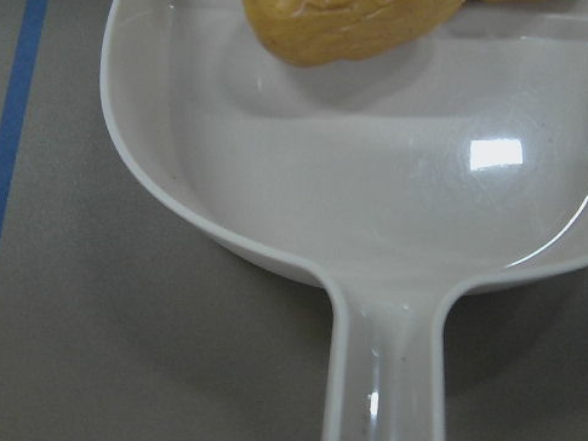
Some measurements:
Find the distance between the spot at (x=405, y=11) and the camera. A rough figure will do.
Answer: 22 cm
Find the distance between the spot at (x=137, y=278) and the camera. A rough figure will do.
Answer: 23 cm
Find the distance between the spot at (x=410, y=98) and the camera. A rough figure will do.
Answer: 25 cm
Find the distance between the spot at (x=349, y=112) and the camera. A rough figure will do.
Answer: 25 cm
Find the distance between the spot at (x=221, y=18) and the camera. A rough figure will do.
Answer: 27 cm
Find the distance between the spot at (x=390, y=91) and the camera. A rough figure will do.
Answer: 25 cm
